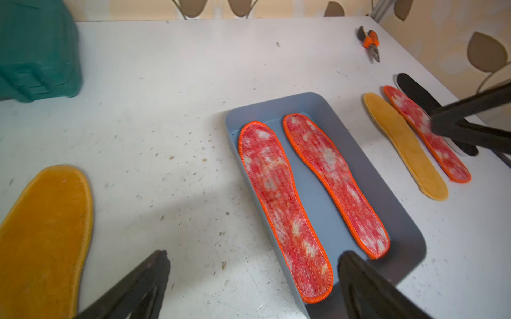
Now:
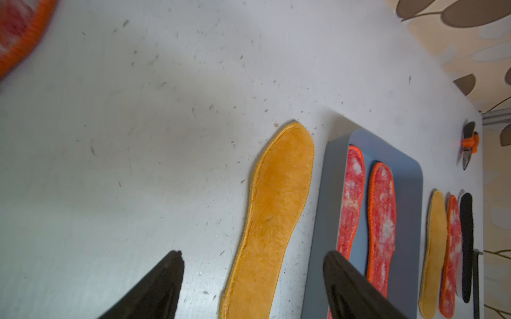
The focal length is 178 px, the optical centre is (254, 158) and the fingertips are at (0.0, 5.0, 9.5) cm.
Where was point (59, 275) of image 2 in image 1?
out of view
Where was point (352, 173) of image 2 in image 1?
[262, 141]
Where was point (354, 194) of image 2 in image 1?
[274, 154]
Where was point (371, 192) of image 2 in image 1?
[291, 141]
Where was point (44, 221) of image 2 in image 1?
out of view
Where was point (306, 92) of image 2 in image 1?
[186, 118]
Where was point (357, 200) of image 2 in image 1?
[279, 156]
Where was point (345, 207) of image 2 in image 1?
[272, 170]
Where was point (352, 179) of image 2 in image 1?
[264, 145]
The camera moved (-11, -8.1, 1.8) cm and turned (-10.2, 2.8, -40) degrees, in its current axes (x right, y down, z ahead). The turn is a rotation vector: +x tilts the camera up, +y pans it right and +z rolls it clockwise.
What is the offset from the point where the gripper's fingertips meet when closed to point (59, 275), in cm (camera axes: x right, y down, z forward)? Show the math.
In image 1: out of view, so can't triangulate
Depth ≈ 12.8 cm
Right of the camera ≈ -14.1 cm
Down from the camera ≈ 7.9 cm
From the fingertips = (right, down, depth) - fingertips = (-14.1, 7.9, 12.8) - (0.0, 5.0, 9.5) = (-14.1, 2.9, 3.3) cm
If I closed now, would that point be between the fingertips? no
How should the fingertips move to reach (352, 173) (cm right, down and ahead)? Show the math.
In image 1: (262, 141)
Lens distortion: small
With the camera's turn undone = (262, 141) rotated by (10.2, -2.8, 40) degrees = (274, 117)
Parallax in x = 274 - 352 = -78 px
Pixels from centre = 274 - 254 = 20 px
Depth = (focal length · move right - pixels from centre · move ahead) / parallax = (178 · (-11) - 20 · 1.8) / (-78) = (-1958 - 36) / (-78) = -1994 / (-78) = 25.6 cm
Right of the camera ≈ 14.1 cm
Down from the camera ≈ 2.0 cm
From the fingertips = (right, down, depth) - fingertips = (14.1, 2.0, 25.6) - (0.0, 5.0, 9.5) = (14.1, -3.0, 16.1) cm
If I closed now, would that point be between the fingertips? no
